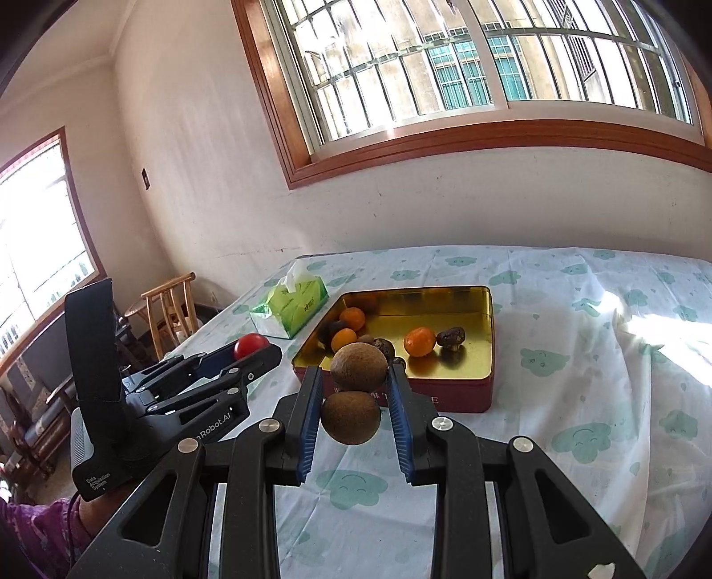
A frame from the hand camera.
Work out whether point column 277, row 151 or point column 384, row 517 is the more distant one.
point column 277, row 151
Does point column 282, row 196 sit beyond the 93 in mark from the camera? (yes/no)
No.
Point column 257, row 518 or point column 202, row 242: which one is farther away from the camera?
point column 202, row 242
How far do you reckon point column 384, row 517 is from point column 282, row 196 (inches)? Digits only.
42.3
